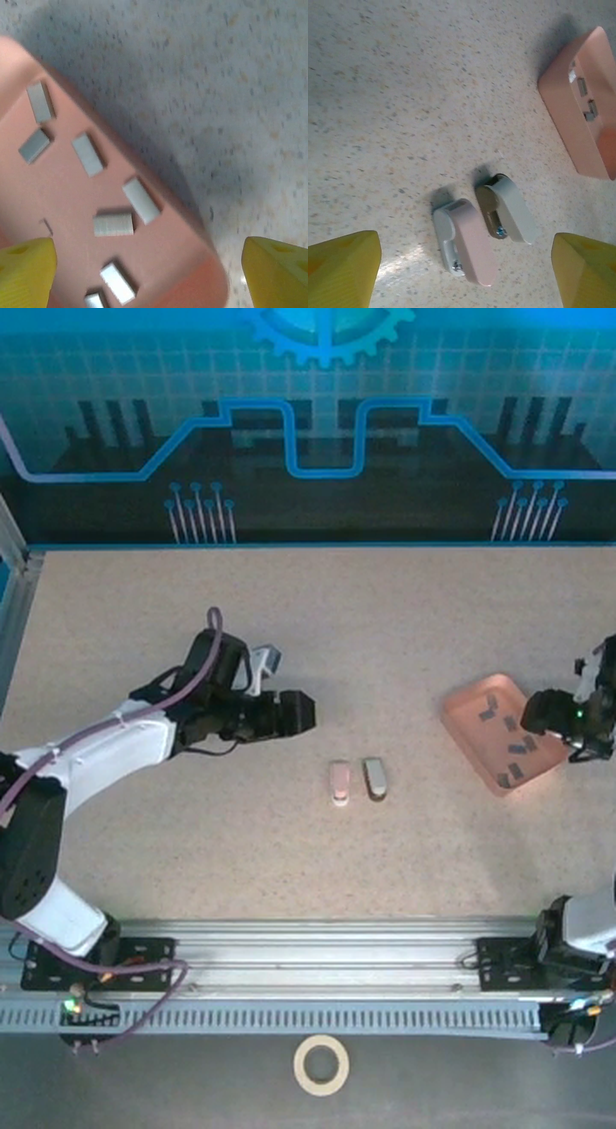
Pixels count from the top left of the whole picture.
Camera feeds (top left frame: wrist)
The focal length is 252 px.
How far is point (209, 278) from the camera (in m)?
0.137
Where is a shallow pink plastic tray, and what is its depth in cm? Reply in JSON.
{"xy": [15, 192], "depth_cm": 18.3}
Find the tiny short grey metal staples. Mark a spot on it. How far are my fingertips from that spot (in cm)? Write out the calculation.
Where the fingertips would meet: pixel (148, 249), depth ≈ 9.3 cm
Tiny short grey metal staples: pixel (112, 224), depth ≈ 16.0 cm
Ahead = object depth - fingertip depth = 16.0 - 9.3 = 6.7 cm
Right of the fingertips ≈ -2.2 cm
Down from the fingertips ≈ 0.8 cm
Straight-line distance = sqrt(ahead^2 + right^2 + down^2) = sqrt(6.7^2 + (-2.2)^2 + 0.8^2) = 7.1 cm
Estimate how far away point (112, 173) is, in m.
0.162
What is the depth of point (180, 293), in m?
0.153
